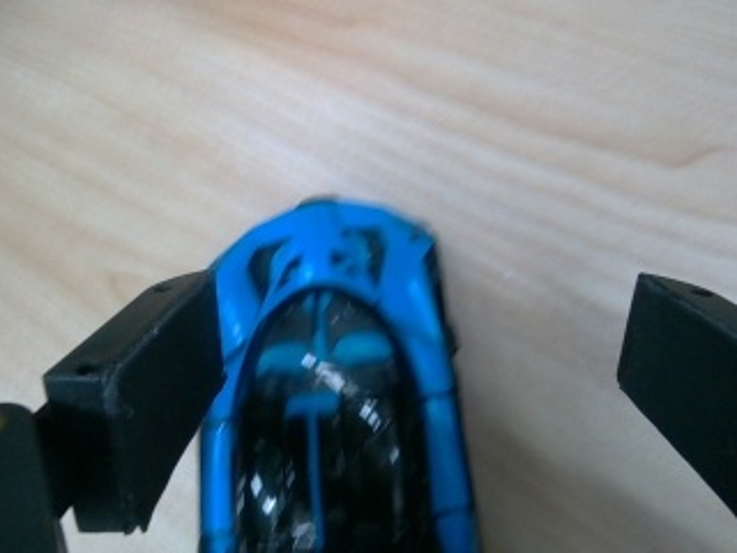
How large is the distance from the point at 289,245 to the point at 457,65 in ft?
0.31

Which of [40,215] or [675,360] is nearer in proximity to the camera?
[675,360]

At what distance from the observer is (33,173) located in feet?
0.63

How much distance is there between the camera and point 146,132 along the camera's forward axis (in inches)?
7.46

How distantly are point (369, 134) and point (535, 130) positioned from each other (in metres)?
0.06

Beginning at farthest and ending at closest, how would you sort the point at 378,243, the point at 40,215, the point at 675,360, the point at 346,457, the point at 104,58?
1. the point at 104,58
2. the point at 40,215
3. the point at 378,243
4. the point at 346,457
5. the point at 675,360

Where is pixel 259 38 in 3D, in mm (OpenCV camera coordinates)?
(-43, -95, 198)

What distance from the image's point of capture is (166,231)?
172mm

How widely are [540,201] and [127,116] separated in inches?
6.16

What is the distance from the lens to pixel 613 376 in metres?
0.13

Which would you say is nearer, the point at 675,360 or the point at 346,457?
the point at 675,360

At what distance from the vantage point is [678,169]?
0.497 ft

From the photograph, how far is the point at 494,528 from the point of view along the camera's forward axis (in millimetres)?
125

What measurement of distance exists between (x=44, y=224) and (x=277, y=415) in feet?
0.42

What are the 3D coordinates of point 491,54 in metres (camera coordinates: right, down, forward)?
(0.044, -0.079, 0.177)

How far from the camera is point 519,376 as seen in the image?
0.451ft

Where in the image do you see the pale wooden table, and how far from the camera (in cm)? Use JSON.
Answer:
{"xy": [576, 139], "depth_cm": 16.0}

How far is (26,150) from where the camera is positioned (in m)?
0.20

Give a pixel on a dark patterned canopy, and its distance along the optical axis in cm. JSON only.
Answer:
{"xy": [337, 392], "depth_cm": 11.2}
